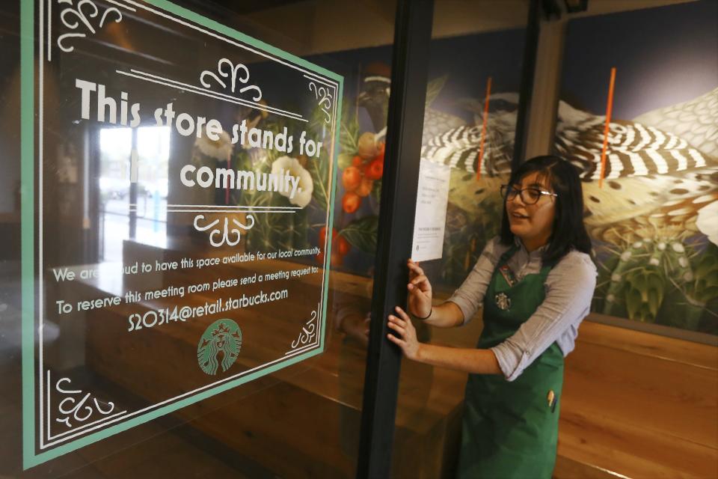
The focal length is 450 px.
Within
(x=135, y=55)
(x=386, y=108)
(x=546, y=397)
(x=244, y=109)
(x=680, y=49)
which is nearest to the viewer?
(x=135, y=55)

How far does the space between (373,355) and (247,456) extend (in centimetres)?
41

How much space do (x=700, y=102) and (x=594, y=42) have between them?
1.72 feet

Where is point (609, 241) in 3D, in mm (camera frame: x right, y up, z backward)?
(1186, -9, -2105)

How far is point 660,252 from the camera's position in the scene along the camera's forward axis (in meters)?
2.00

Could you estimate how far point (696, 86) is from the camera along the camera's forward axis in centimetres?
189

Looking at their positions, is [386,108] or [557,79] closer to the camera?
[386,108]

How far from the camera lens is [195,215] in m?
0.69

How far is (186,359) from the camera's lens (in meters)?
0.71

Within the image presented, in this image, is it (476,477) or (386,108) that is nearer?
(386,108)

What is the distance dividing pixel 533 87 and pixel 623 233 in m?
0.82

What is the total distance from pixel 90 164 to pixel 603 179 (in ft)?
7.10

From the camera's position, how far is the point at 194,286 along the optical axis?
704 millimetres

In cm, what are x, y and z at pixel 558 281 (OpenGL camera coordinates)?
(56, -12, -125)

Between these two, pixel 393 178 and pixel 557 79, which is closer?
pixel 393 178

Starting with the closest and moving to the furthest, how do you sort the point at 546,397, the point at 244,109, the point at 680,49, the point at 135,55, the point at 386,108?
1. the point at 135,55
2. the point at 244,109
3. the point at 386,108
4. the point at 546,397
5. the point at 680,49

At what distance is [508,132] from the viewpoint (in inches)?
80.7

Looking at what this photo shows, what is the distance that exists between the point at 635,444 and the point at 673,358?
0.40 m

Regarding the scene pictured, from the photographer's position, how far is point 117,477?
0.64 metres

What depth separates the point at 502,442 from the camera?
1416 mm

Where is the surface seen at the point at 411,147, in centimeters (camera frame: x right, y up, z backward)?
(13, 24, -114)

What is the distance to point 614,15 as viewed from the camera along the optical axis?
204 centimetres

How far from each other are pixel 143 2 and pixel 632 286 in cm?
221
